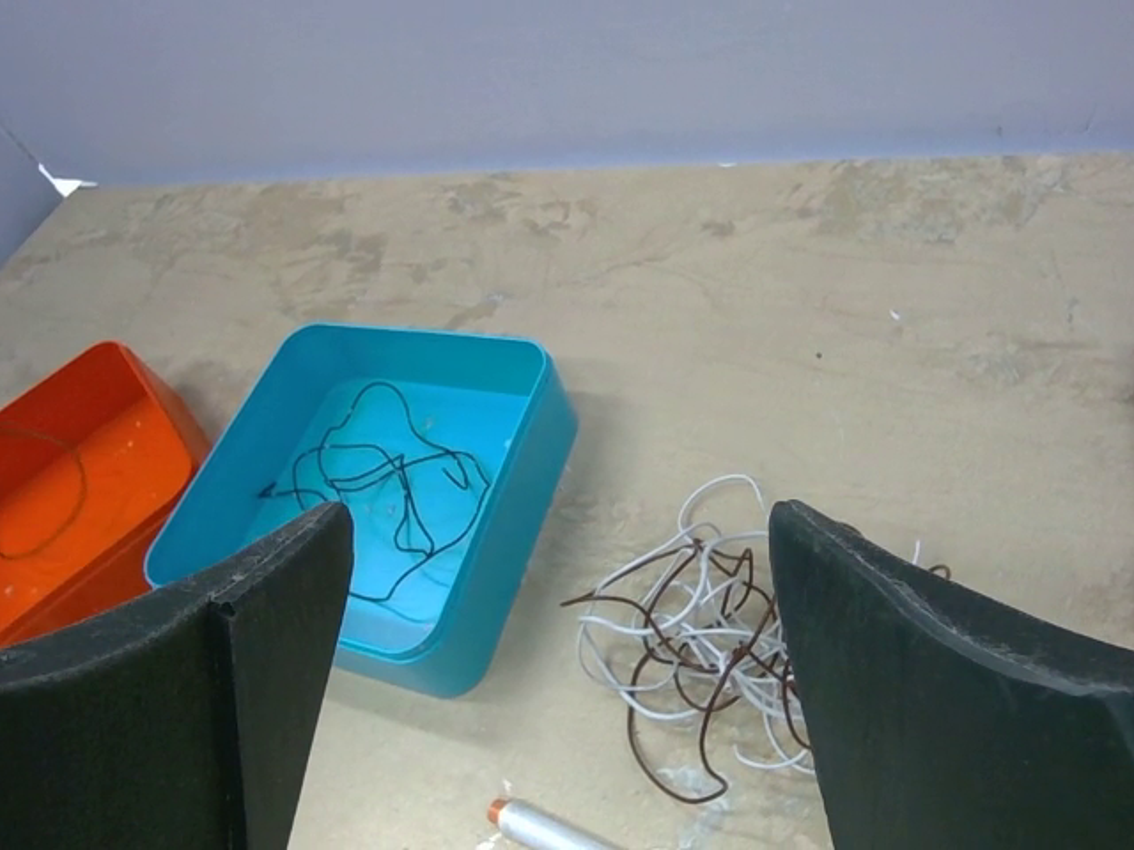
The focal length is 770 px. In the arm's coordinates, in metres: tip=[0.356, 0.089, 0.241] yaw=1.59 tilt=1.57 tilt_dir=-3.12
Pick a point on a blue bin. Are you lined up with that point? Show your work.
Blue bin: at (383, 397)
Going straight down, the gripper lands at: (710, 798)
Gap right in the picture: about -0.181 m
Gap up in the picture: about 0.255 m
Picture right, in the arm's axes = (cos(yaw), sin(yaw)) = (cos(1.59), sin(1.59)) = (-0.019, 1.000)
Picture up, in the arm's axes = (-sin(yaw), cos(yaw)) = (-1.000, -0.019)
Move = gap right * picture right + gap up * picture up = -0.181 * (-0.019, 1.000) + 0.255 * (-1.000, -0.019) = (-0.252, -0.186) m
New position = tip + move = (0.356, 0.089) + (-0.252, -0.186) = (0.104, -0.097) m
Distance to move = sqrt((-0.252)^2 + (-0.186)^2) = 0.313 m
Lined up (within 0.02 m)? 0.313 >= 0.02, so no
